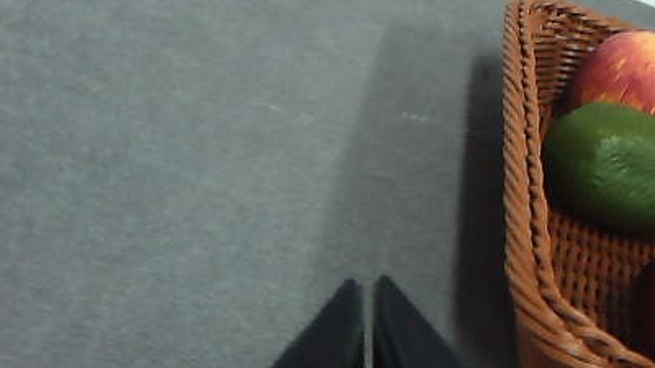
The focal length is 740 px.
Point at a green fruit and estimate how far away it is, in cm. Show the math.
Location: (627, 170)
Edge pixels: (609, 227), (647, 114)
Apparent size = √((647 − 609)² + (227 − 114)²) = 119 px
Actual size ≈ 5.5 cm
Distance = focal length × actual size ÷ apparent size = 740 × 5.5 ÷ 119 = 34.2 cm
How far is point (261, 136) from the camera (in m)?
0.349
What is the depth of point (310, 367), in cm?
9.2
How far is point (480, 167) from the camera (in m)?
0.388
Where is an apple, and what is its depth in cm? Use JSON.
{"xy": [645, 71], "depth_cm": 37.5}
